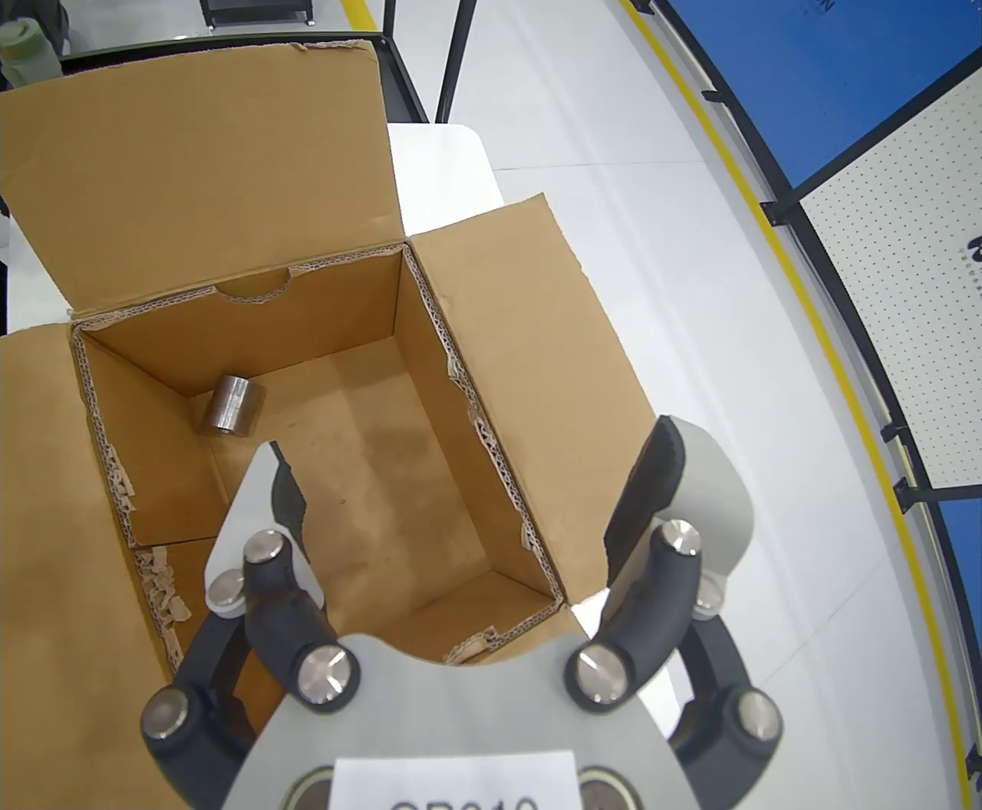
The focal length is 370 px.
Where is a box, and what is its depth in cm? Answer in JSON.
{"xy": [199, 169], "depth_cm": 20.7}
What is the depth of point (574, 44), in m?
1.759
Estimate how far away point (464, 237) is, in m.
0.298
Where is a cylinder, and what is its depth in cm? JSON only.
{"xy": [232, 405], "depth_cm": 34.2}
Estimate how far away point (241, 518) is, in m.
0.091
